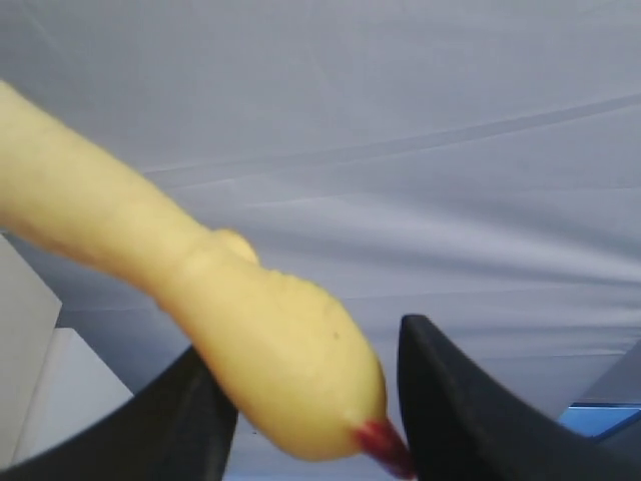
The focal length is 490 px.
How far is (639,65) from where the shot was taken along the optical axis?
47.6cm

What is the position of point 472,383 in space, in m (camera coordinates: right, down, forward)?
(0.026, 0.028, 0.086)

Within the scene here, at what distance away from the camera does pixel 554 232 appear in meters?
0.690

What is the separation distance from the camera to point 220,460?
0.332 feet

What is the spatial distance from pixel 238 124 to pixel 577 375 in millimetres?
924

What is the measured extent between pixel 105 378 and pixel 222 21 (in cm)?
59.4

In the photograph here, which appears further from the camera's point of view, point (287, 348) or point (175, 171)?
point (175, 171)

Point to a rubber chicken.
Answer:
[151, 242]

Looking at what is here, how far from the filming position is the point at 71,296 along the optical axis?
82.1 centimetres

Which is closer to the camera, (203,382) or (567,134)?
(203,382)

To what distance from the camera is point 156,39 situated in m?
0.452

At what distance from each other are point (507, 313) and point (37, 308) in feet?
2.384

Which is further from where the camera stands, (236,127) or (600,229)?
(600,229)

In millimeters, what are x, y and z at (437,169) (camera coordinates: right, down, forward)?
(141, -62, 591)

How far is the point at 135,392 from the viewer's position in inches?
44.45

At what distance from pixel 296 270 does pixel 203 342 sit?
66.8cm

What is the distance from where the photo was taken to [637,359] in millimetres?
1370

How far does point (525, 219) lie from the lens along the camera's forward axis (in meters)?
0.668
